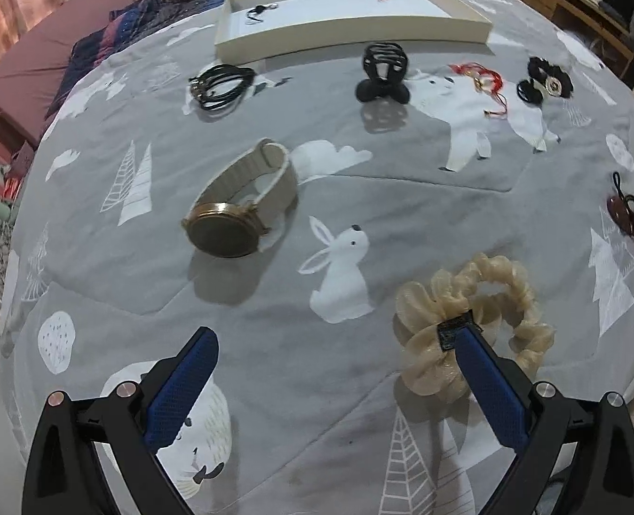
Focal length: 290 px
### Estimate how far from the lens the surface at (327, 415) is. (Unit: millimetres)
~135 millimetres.

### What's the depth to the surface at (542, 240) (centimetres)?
~15.5 centimetres.

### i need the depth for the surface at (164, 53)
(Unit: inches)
~12.0 inches.

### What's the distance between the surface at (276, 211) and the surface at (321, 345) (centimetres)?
~8.0 centimetres.

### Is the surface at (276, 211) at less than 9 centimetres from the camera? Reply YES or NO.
NO.

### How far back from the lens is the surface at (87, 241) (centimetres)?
~19.4 centimetres.

